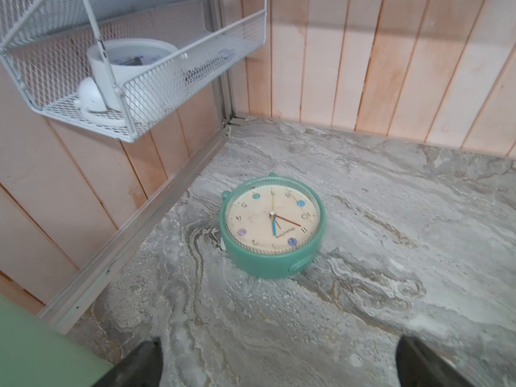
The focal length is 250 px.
<question>From the fingertips, how far forward (along the gripper axis) is the green clock at x=271, y=216?</question>
<answer>7.2 in</answer>
<question>Could you tell me how far to the left or right the green clock at x=271, y=216 is from the fingers?</question>
<answer>0.3 in left</answer>
